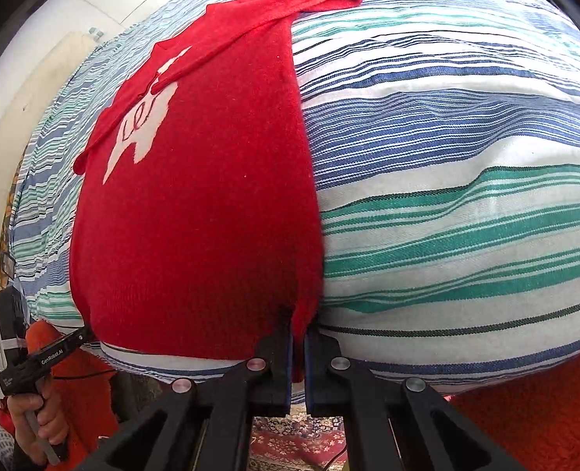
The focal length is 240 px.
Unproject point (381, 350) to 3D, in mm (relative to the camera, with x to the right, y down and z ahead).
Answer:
(36, 45, 83)

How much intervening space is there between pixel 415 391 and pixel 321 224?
0.241ft

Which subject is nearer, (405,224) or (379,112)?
(405,224)

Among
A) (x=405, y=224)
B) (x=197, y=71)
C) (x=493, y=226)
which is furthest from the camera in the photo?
(x=197, y=71)

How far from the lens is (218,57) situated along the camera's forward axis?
182mm

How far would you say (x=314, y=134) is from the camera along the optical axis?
0.11 meters

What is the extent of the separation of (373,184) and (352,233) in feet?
0.07

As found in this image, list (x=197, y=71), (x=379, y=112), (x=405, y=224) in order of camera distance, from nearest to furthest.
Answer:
(x=405, y=224) → (x=379, y=112) → (x=197, y=71)

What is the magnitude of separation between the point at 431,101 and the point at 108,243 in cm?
25.5

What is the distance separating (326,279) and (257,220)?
0.04m

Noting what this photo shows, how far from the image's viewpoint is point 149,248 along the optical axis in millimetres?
142

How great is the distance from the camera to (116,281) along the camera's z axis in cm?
15.0

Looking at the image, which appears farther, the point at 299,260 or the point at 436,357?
the point at 299,260

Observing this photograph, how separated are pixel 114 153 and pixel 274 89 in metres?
0.22

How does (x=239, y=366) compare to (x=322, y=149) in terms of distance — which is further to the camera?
(x=322, y=149)

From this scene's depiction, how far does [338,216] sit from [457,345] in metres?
0.07

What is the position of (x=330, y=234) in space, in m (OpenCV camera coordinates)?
(0.016, 0.000, 0.098)

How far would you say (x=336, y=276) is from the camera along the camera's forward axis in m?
0.09

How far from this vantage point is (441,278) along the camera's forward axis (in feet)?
0.23

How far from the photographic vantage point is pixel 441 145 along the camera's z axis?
3.24 inches

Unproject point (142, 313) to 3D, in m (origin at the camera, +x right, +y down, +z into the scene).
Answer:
(-0.099, 0.050, 0.132)

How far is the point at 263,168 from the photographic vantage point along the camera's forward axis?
0.390 ft

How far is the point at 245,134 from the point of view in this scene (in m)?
0.13
